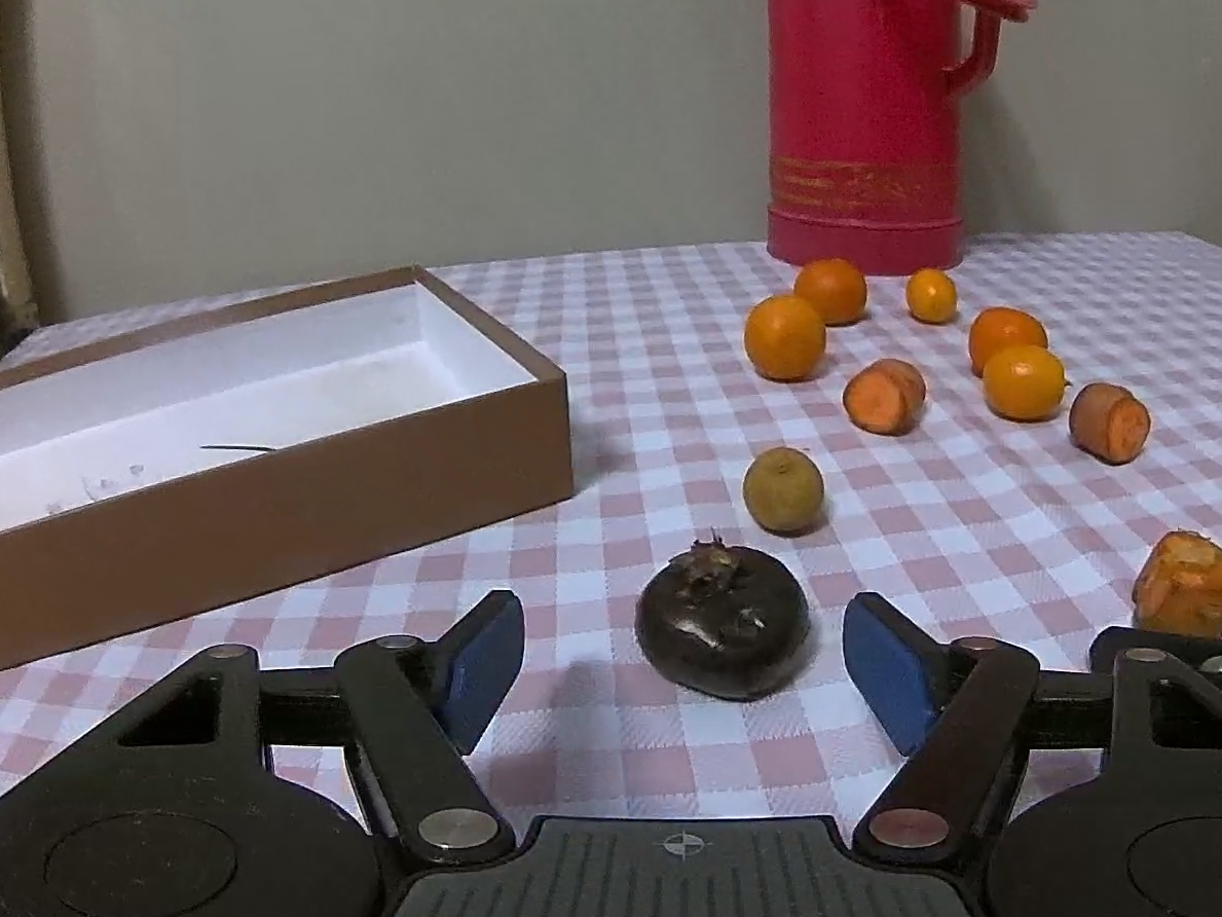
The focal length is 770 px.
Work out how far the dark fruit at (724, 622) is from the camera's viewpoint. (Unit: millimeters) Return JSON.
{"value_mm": 174}
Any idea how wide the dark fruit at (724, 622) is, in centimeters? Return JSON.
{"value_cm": 4.3}
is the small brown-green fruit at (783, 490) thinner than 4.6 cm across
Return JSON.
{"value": true}
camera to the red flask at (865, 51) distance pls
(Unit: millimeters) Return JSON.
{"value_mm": 466}
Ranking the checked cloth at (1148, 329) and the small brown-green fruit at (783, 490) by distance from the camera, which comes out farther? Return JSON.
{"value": "checked cloth"}
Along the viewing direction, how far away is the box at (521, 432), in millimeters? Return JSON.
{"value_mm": 251}
